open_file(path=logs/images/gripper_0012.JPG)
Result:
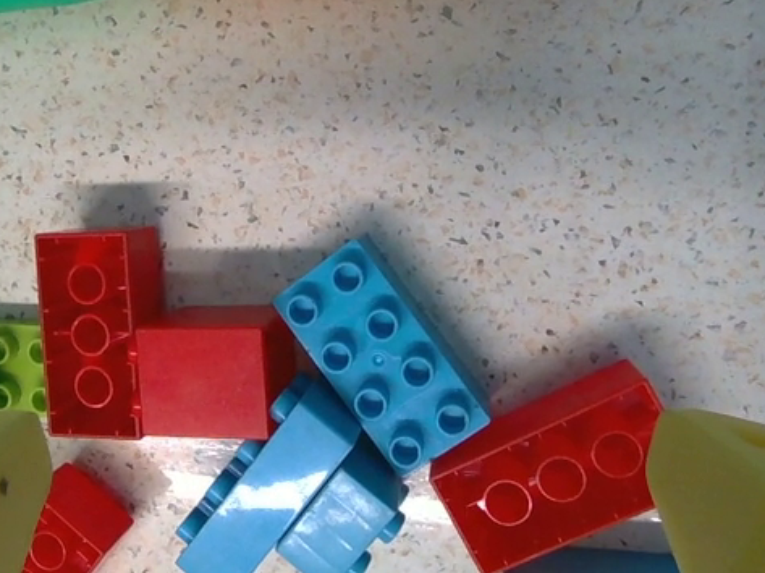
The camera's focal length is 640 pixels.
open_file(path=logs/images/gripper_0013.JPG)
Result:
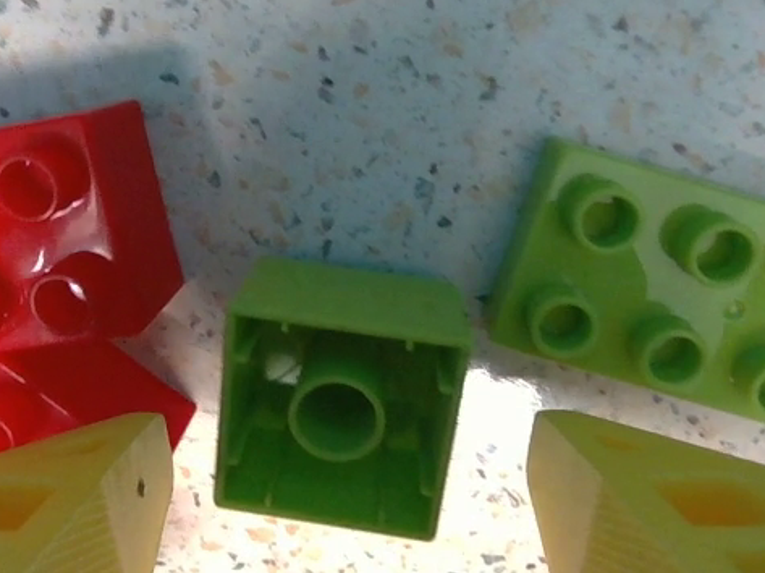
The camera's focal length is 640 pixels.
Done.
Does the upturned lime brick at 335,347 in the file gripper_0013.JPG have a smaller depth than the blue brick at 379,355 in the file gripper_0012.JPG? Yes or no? Yes
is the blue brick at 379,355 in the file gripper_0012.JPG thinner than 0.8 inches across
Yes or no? No
